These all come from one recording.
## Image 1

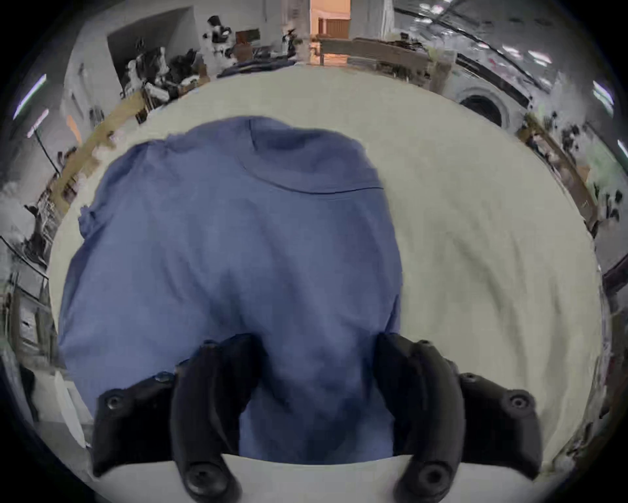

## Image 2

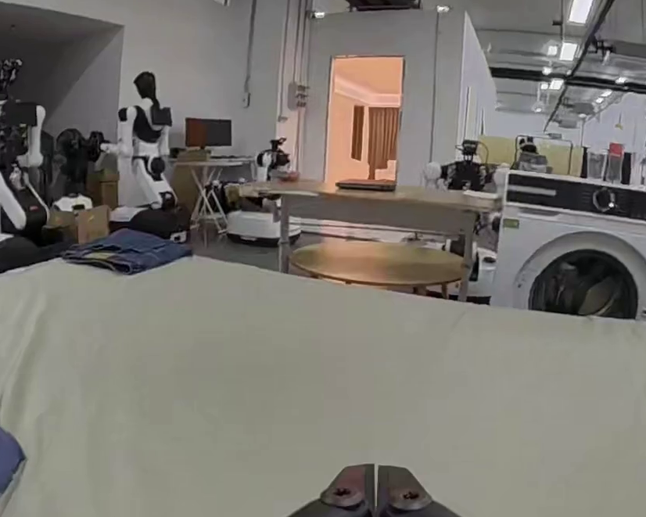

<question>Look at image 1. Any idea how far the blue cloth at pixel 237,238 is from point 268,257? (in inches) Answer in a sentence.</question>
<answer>Measured in 3D, the distance from the blue cloth at pixel 237,238 to point 268,257 is 1.0 inches.</answer>
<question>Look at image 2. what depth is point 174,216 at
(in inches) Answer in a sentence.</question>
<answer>The depth of point 174,216 is 147.9 inches.</answer>
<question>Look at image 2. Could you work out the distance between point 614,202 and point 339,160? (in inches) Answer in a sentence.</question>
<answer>Measured in 3D, the distance from point 614,202 to point 339,160 is 243.5 inches.</answer>
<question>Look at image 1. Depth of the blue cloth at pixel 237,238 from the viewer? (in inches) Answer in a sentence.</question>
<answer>The camera sees the blue cloth at pixel 237,238 at a depth of 4.5 inches.</answer>
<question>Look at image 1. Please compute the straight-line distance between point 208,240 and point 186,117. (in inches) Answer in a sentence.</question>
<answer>From point 208,240 to point 186,117 it is 14.2 inches.</answer>
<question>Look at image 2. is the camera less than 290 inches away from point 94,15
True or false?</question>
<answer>true</answer>
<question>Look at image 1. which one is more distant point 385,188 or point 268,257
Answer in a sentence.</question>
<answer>Comparing point 268,257 and point 385,188, the more distant object is point 385,188.</answer>
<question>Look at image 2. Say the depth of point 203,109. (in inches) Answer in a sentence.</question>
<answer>Seen from the camera, point 203,109 lies at a depth of 225.6 inches.</answer>
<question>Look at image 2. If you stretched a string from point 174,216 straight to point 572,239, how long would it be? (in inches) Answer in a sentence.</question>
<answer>The real-world distance between point 174,216 and point 572,239 is approximately 130.3 inches.</answer>
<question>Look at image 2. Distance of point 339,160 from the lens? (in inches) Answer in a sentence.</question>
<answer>Seen from the camera, point 339,160 lies at a depth of 278.3 inches.</answer>
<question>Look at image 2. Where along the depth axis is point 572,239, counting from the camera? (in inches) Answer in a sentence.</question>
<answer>Looking through the camera, point 572,239 is about 45.1 inches away.</answer>
